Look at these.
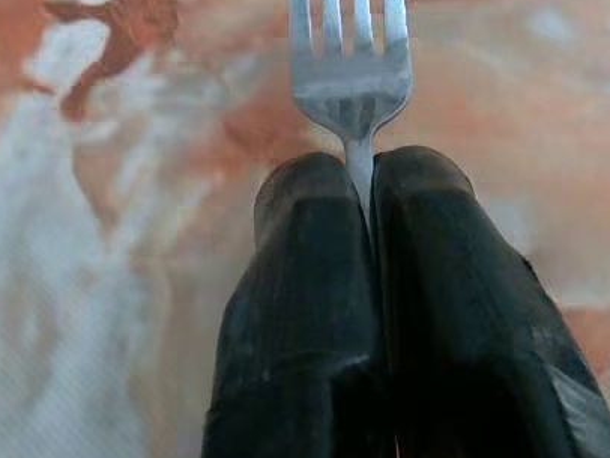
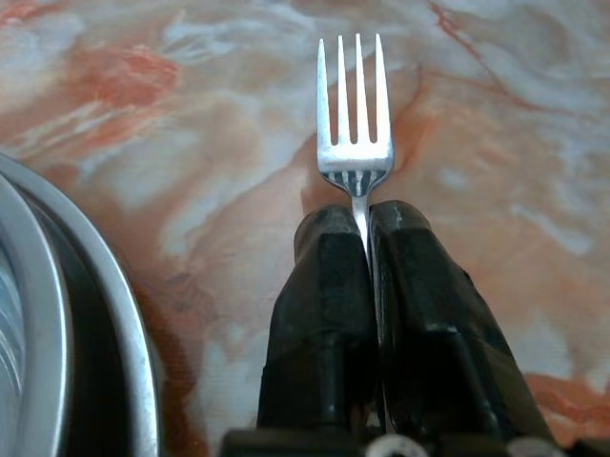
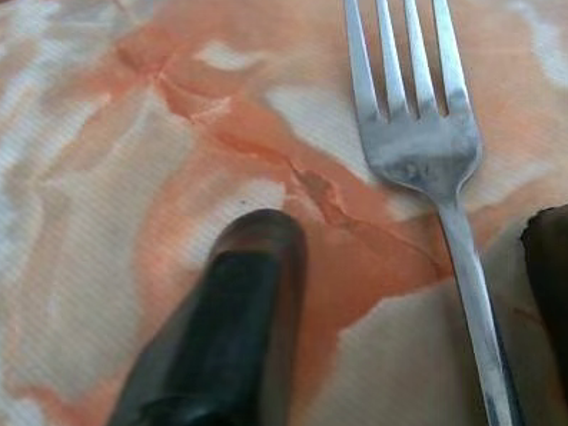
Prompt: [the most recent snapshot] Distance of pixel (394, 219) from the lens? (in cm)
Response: 11

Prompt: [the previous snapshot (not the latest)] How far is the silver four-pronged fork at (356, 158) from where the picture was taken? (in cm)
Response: 13

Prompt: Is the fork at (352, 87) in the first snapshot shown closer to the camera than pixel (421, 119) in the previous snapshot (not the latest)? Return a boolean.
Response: true

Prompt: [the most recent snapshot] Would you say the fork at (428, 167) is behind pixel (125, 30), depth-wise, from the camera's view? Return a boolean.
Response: false

